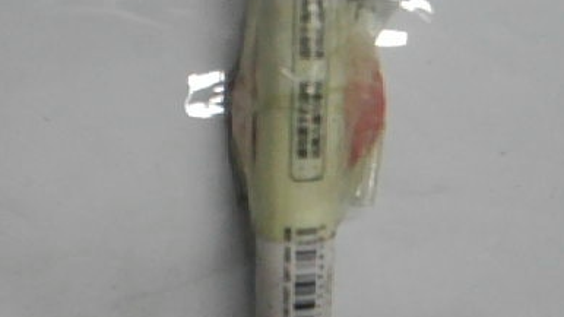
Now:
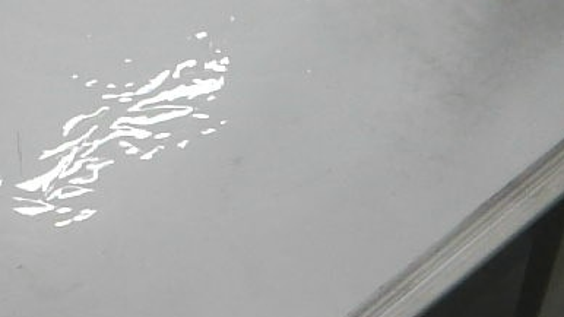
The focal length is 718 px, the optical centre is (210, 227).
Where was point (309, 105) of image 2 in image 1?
out of view
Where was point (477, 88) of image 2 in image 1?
out of view
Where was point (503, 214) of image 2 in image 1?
out of view
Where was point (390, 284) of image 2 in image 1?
out of view
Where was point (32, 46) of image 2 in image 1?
out of view
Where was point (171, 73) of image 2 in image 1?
out of view
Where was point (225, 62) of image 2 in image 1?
out of view
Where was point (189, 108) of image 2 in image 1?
out of view
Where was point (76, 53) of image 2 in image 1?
out of view
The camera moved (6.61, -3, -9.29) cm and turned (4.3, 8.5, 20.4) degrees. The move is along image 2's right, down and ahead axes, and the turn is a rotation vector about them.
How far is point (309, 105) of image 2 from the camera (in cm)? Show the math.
Same point in image 1: out of view, so can't triangulate
Depth ≈ 27.8 cm
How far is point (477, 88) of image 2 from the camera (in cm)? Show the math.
Same point in image 1: out of view, so can't triangulate
Depth ≈ 30.1 cm
